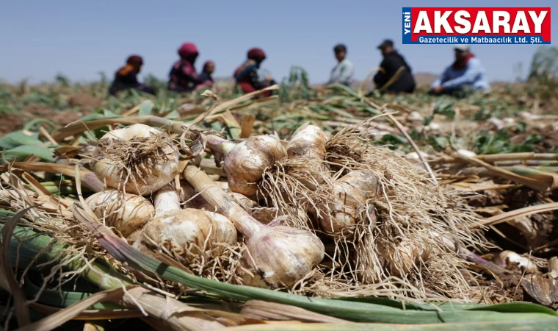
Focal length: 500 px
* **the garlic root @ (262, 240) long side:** 11.7 centimetres.
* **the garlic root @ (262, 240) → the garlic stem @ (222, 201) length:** 5.5 centimetres.
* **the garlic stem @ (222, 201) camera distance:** 40.6 centimetres.
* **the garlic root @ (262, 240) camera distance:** 37.2 centimetres.
